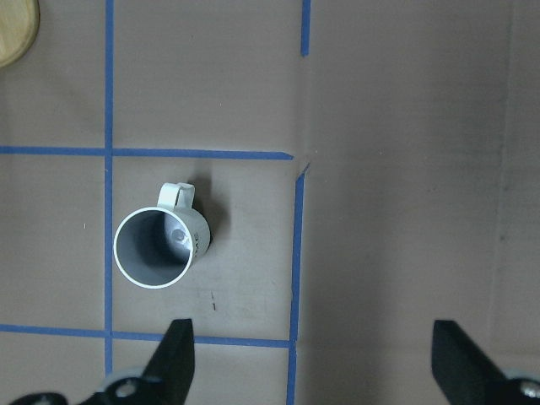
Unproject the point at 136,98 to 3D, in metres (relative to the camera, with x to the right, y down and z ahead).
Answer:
(-0.169, -0.125, 0.473)

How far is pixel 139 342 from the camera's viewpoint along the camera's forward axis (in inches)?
19.58

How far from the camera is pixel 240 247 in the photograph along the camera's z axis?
482 millimetres

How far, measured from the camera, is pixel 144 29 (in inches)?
18.31

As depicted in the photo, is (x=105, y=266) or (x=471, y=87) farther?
(x=105, y=266)

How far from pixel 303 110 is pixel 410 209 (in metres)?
0.17

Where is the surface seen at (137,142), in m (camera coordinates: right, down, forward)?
(-0.170, -0.073, 0.477)

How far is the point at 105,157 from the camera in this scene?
0.48m

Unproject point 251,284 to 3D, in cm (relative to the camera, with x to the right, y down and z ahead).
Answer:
(-3.2, 10.2, 48.4)

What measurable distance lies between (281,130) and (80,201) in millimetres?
262

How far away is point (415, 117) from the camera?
45.9 cm

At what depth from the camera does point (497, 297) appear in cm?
47.1

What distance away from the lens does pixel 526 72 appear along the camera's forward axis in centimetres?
44.9

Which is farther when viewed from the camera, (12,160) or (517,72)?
(12,160)

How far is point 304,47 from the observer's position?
0.46 m

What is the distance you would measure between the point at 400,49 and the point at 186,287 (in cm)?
38.2

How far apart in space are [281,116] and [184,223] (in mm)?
173

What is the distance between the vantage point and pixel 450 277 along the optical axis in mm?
471

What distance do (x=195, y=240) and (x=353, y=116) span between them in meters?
0.23

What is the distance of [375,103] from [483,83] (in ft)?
0.41

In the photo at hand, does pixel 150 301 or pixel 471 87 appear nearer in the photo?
pixel 471 87
